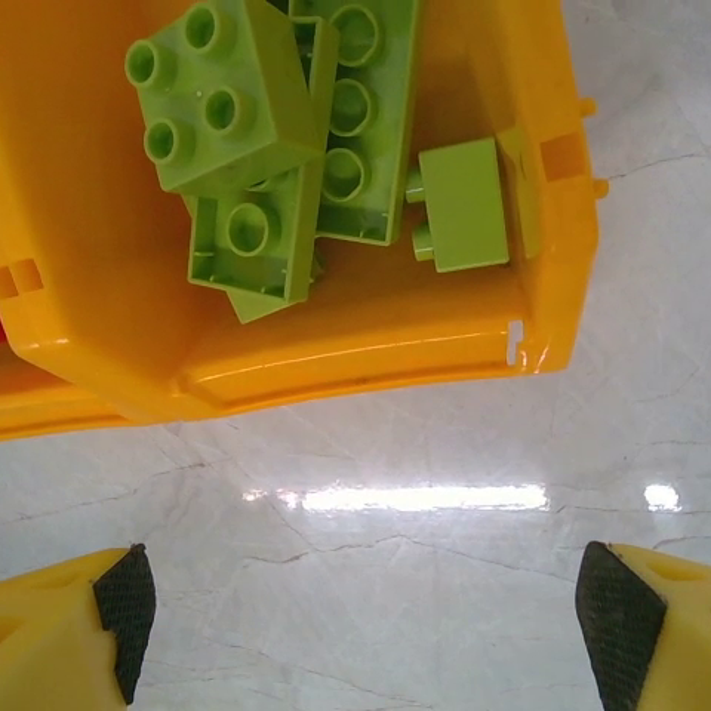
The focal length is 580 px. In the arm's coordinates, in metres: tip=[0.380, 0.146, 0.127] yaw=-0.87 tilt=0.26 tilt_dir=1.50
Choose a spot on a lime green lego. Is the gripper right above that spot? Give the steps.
Lime green lego: at (461, 236)
Going straight down, the gripper lands at: (423, 368)
Offset right in the picture ≈ 0.012 m
Offset up in the picture ≈ 0.048 m
Picture right, in the arm's axes = (cos(yaw), sin(yaw)) = (cos(-0.87), sin(-0.87)) = (0.645, -0.764)
Picture up, in the arm's axes = (-sin(yaw), cos(yaw)) = (0.764, 0.645)
Move = offset right × picture right + offset up × picture up = 0.012 × (0.645, -0.764) + 0.048 × (0.764, 0.645) = (0.044, 0.022) m
New position = tip + move = (0.380, 0.146) + (0.044, 0.022) = (0.424, 0.168) m
Length of the move = √(0.044² + 0.022²) = 0.049 m
Lined up (within 0.02 m)? 0.049 ≥ 0.02, so no
